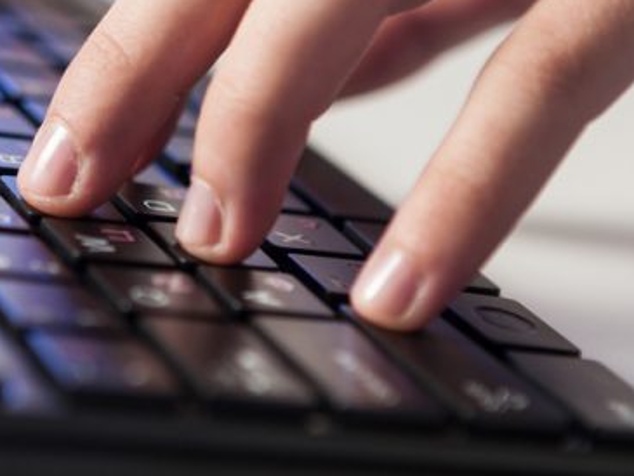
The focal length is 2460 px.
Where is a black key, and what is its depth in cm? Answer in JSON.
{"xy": [471, 381], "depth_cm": 30.7}
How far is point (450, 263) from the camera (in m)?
0.324
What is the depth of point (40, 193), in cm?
33.9
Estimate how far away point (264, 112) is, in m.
0.334
